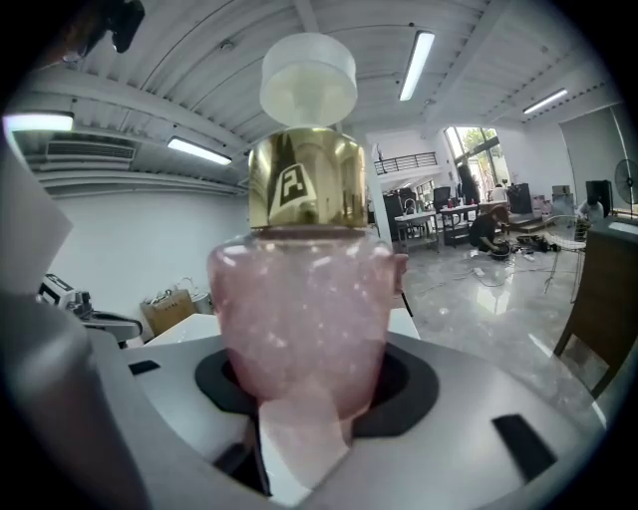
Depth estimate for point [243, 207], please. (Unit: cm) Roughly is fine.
Its depth is about 442 cm.
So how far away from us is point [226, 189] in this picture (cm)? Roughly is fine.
I'd say 337 cm.
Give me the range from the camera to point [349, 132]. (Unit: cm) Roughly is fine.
260 cm.
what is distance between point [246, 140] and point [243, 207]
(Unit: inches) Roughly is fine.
98 in
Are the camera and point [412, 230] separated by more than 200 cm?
yes
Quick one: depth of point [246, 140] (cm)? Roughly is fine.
It's about 228 cm away.
